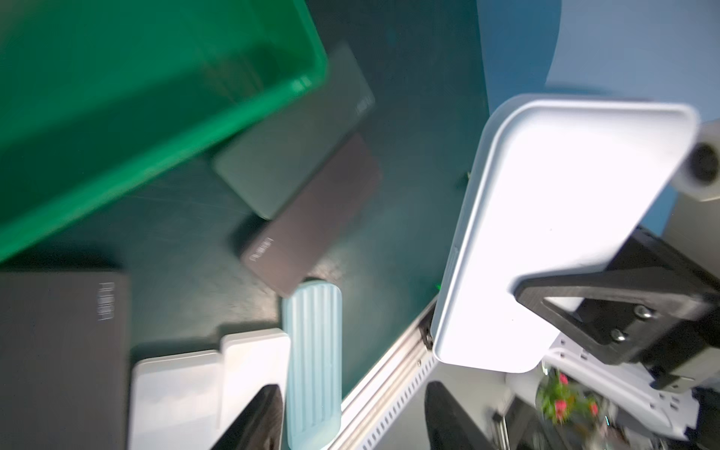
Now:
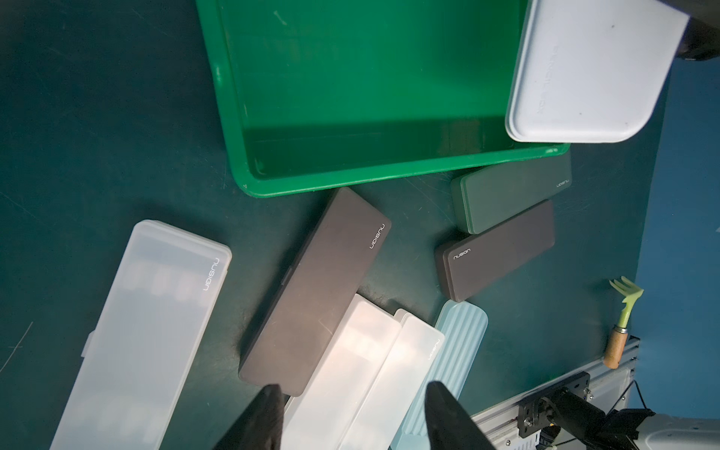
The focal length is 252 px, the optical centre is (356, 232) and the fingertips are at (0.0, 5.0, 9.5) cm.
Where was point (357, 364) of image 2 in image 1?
[186, 429]
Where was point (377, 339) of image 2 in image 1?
[203, 390]
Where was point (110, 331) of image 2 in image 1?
out of view
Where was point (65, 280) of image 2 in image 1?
out of view
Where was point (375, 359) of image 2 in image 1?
[207, 410]
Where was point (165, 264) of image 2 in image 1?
out of view
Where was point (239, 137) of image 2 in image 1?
out of view
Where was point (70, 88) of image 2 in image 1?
out of view
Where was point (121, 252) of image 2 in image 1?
out of view
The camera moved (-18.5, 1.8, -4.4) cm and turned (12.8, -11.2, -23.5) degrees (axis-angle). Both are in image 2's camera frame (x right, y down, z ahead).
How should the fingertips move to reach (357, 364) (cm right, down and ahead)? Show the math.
Same point in image 1: (186, 429)
Lens distortion: small
Corrected for the turn = (186, 429) rotated by (-12.8, 11.2, 23.5) degrees = (153, 413)
Shift in x = 153 − 357 = -204 px
Pixels from centre = 153 − 356 = -203 px
Depth = (focal length × move right − pixels from centre × move ahead) ÷ shift = (252 × (-18.5) − (-203) × (-4.4)) ÷ (-204) = (-4662 − 893.2) ÷ (-204) = -5555.2 ÷ (-204) = 27.2 cm
Right of the camera ≈ 0.1 cm
Down from the camera ≈ 13.3 cm
Offset = (right, down, depth) − fingertips = (0.1, 13.3, 27.2) − (0.0, 5.0, 9.5) = (0.1, 8.3, 17.7) cm
Between the fingers? no
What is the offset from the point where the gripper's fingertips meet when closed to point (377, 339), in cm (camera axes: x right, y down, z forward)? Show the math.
Same point in image 1: (203, 390)
Lens distortion: small
Corrected for the turn = (203, 390) rotated by (-12.8, 11.2, 23.5) degrees = (187, 382)
Shift in x = 187 − 377 = -190 px
Pixels from centre = 187 − 356 = -169 px
Depth = (focal length × move right − pixels from centre × move ahead) ÷ shift = (252 × (-18.5) − (-169) × (-4.4)) ÷ (-190) = (-4662 − 743.6) ÷ (-190) = -5405.6 ÷ (-190) = 28.5 cm
Right of the camera ≈ 2.4 cm
Down from the camera ≈ 11.3 cm
Offset = (right, down, depth) − fingertips = (2.4, 11.3, 28.5) − (0.0, 5.0, 9.5) = (2.4, 6.3, 19.0) cm
Between the fingers? no
